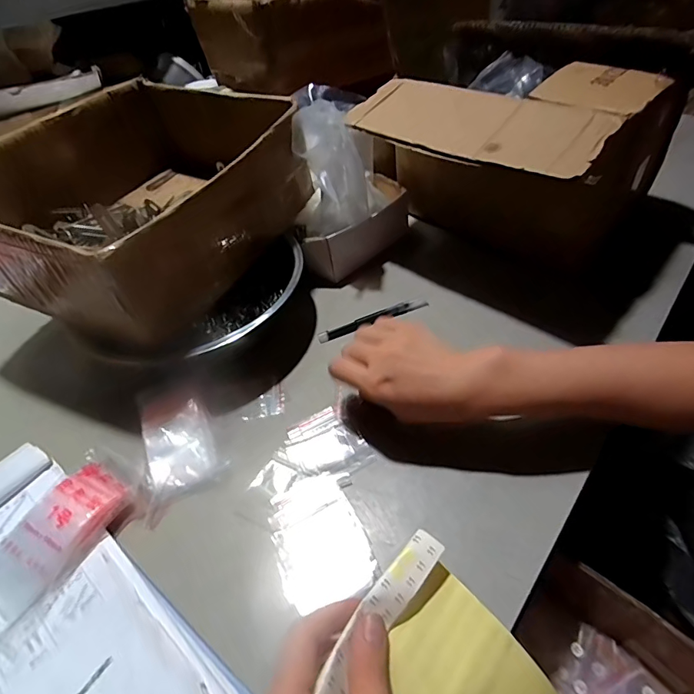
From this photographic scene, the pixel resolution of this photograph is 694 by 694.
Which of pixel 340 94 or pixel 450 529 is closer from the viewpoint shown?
pixel 450 529

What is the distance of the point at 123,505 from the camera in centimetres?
38.1

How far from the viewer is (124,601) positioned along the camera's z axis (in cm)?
33.5

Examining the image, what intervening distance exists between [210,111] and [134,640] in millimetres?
542

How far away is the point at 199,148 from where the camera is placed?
2.011 feet

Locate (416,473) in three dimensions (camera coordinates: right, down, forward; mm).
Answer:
(61, 109, 382)

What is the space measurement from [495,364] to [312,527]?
19.6cm

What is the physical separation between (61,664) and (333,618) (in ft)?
0.63

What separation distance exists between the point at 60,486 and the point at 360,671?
0.28m

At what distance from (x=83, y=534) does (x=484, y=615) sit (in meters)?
0.30

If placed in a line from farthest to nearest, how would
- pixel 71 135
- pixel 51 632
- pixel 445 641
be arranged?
1. pixel 71 135
2. pixel 51 632
3. pixel 445 641

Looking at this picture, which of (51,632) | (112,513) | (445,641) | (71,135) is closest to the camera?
(445,641)

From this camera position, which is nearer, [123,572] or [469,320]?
[123,572]

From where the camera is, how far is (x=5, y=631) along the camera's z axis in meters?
0.33

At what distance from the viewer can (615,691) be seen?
37.0cm

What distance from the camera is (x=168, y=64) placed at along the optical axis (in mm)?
881

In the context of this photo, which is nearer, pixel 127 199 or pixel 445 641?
pixel 445 641

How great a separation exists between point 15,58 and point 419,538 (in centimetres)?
97.2

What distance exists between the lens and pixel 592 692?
370mm

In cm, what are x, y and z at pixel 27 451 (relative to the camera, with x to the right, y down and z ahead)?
(-28.5, 9.2, 41.7)

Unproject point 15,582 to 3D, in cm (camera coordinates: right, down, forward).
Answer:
(-23.9, 17.0, 34.4)

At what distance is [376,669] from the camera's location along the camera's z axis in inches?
10.02

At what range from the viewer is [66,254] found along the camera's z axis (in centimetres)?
34.8
